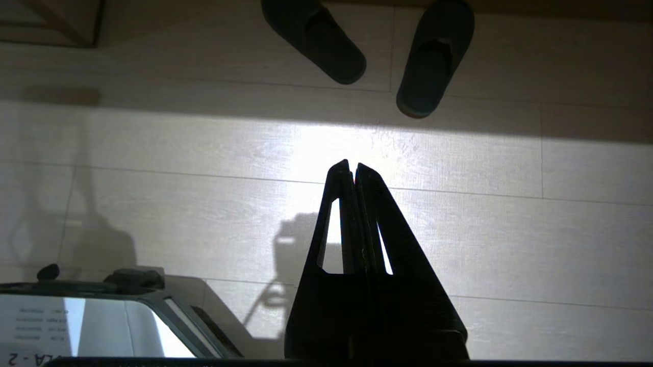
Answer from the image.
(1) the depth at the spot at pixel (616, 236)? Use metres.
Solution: The depth is 0.630 m.
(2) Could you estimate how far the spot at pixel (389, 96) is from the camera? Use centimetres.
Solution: That's 67.0 cm.
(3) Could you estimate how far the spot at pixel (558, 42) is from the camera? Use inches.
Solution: Its depth is about 27.0 in.
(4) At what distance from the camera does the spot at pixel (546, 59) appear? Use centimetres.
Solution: 68.0 cm.
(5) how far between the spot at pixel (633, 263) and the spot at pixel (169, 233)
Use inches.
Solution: About 35.3 in.
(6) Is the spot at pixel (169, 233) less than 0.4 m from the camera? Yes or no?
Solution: no
